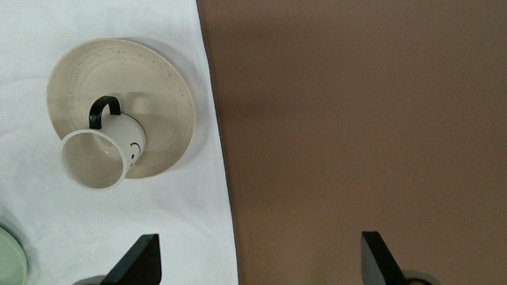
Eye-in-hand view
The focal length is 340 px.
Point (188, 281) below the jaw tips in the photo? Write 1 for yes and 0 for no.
1
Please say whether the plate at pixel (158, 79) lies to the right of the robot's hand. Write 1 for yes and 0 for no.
0
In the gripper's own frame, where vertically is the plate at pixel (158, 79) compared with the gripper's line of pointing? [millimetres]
up: 72 millimetres
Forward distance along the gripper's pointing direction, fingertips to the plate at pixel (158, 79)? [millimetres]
~365 millimetres
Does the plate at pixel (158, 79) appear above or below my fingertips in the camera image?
above
